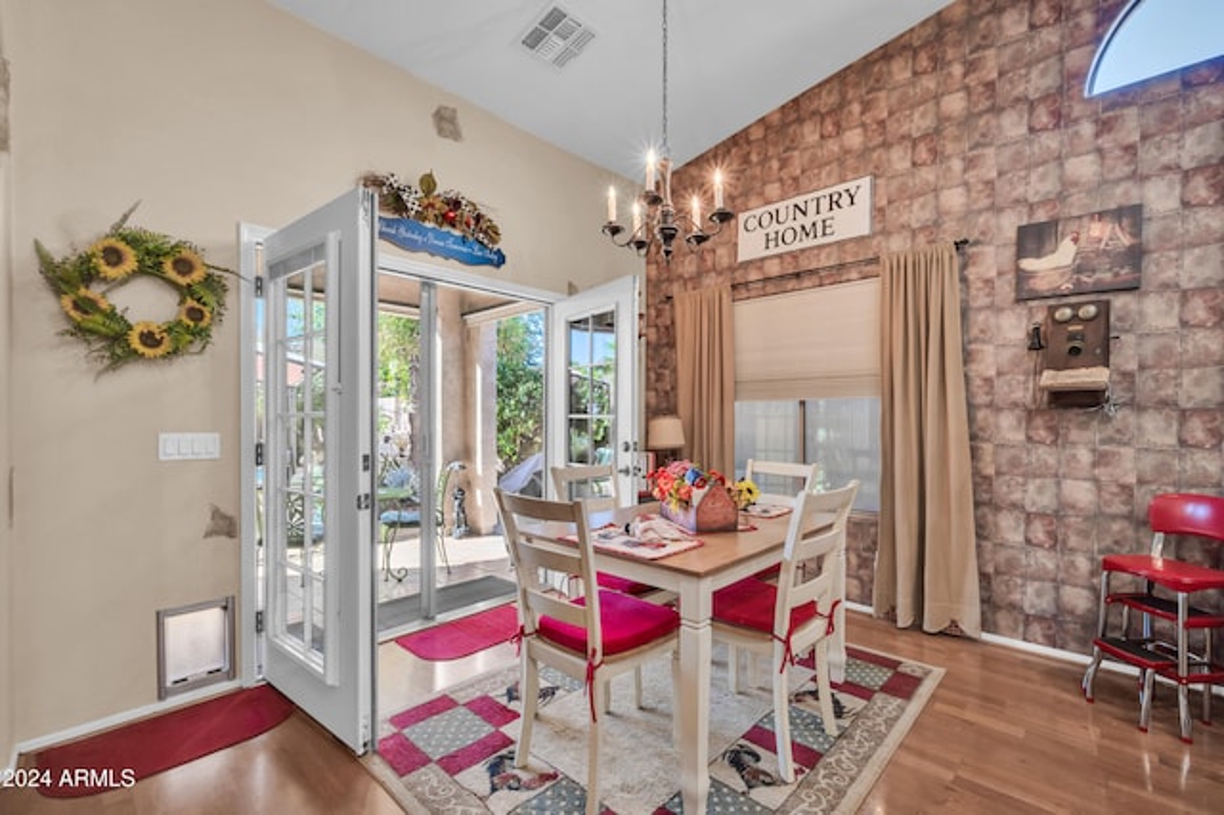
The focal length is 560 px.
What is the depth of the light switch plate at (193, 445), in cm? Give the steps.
Endpoints: (157, 447), (221, 445)
Real size ≈ 28.4 cm
Size in pixels = √((221 − 157)² + (447 − 445)²) = 64 px
Depth = focal length × real size / size in pixels = 560 × 28.4 / 64 = 248.5 cm
